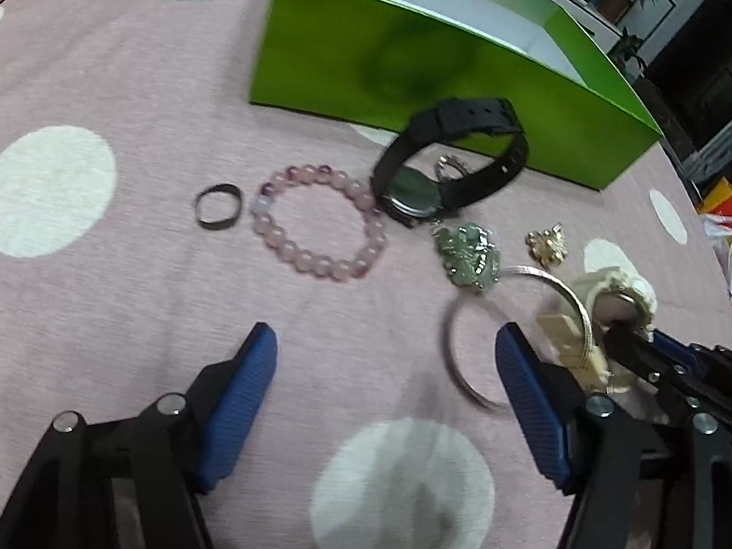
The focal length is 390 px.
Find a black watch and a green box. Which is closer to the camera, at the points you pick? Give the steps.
Black watch: at (410, 197), depth ≈ 18.5 cm
Green box: at (382, 21), depth ≈ 15.5 cm
Comparison: 15.5 < 18.5
Closer: green box
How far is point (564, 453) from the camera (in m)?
0.065
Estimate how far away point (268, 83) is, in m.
0.178
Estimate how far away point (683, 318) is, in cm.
25.1
